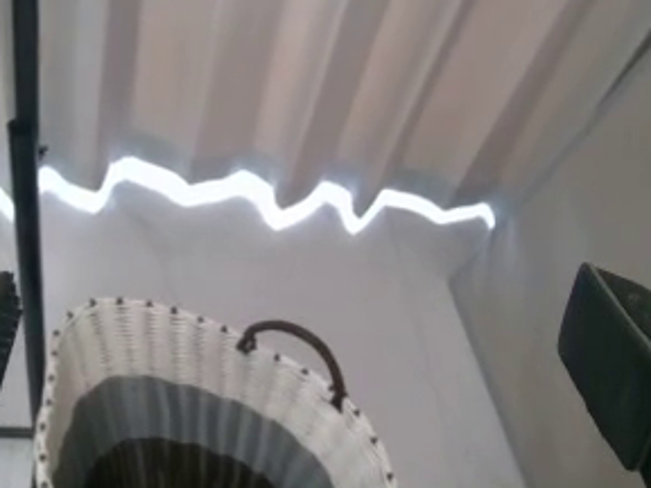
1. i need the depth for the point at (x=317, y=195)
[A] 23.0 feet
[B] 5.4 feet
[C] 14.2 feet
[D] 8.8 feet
B
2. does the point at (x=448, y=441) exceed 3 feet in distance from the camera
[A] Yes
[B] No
A
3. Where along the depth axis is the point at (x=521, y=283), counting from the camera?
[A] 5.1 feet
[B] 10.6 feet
A
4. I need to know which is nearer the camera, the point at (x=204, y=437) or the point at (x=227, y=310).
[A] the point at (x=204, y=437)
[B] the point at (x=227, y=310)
A
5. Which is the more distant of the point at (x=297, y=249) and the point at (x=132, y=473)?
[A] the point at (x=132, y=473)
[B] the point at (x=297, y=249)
B
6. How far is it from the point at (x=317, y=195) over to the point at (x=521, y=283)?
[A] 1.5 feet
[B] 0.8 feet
A
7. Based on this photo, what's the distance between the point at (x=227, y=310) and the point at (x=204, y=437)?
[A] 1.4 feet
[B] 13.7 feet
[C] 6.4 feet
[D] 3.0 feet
A
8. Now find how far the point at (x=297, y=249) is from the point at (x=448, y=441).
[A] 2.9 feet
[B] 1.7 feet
B
